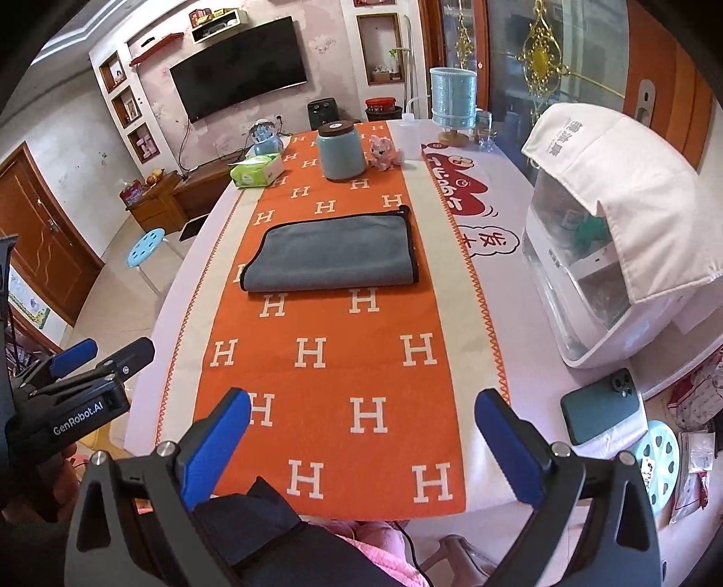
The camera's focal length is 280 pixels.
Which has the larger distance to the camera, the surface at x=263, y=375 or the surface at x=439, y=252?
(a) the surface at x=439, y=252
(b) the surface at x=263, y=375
(a) the surface at x=439, y=252
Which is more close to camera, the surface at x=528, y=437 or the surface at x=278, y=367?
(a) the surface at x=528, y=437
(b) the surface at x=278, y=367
(a) the surface at x=528, y=437
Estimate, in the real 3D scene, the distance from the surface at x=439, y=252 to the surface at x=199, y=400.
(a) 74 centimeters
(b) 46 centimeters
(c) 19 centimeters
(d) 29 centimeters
(b) 46 centimeters
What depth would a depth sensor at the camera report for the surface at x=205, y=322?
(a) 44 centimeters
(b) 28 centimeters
(a) 44 centimeters
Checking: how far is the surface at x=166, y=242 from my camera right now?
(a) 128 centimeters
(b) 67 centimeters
(a) 128 centimeters
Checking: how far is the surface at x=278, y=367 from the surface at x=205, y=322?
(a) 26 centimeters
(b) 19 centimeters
(b) 19 centimeters
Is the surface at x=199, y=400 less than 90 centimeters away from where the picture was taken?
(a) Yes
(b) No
(a) Yes
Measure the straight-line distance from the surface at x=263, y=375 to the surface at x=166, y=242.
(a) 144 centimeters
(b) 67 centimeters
(a) 144 centimeters
